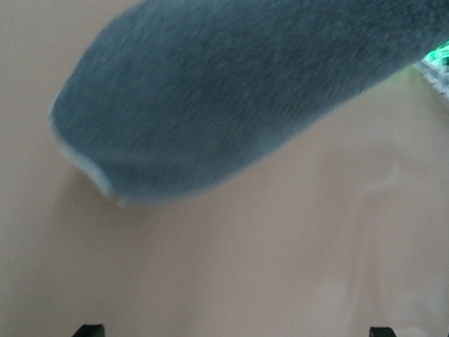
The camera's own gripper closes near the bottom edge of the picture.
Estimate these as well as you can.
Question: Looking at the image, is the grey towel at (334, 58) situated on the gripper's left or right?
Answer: Right

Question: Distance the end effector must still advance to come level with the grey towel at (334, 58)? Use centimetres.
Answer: Approx. 5.3 cm

